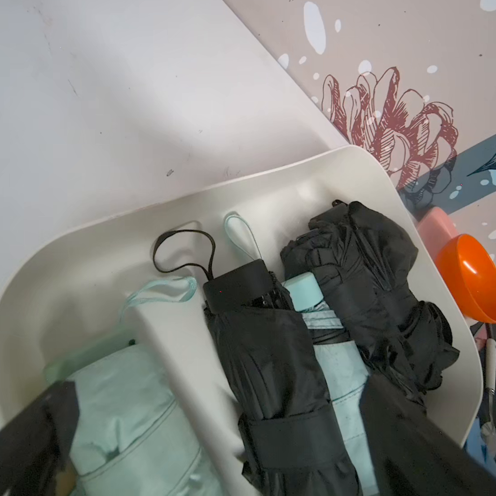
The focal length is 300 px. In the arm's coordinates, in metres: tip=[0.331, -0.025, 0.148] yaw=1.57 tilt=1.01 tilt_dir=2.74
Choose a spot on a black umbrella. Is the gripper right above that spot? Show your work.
Black umbrella: pixel (343, 248)
Spot straight below the gripper: (136, 381)
Error right in the image: about 0.172 m
Error up in the image: about 0.097 m
Image right, in the arm's axes = (cos(yaw), sin(yaw)) = (cos(1.57), sin(1.57)) = (0.001, 1.000)
Image up, in the arm's axes = (-sin(yaw), cos(yaw)) = (-1.000, 0.001)
Move = error right * image right + error up * image up = 0.172 * (0.001, 1.000) + 0.097 * (-1.000, 0.001) = (-0.097, 0.172) m
New position = tip + move = (0.331, -0.025) + (-0.097, 0.172) = (0.234, 0.147) m
Length of the move = sqrt((-0.097)^2 + 0.172^2) = 0.197 m
Lined up (within 0.02 m)? 0.197 >= 0.02, so no
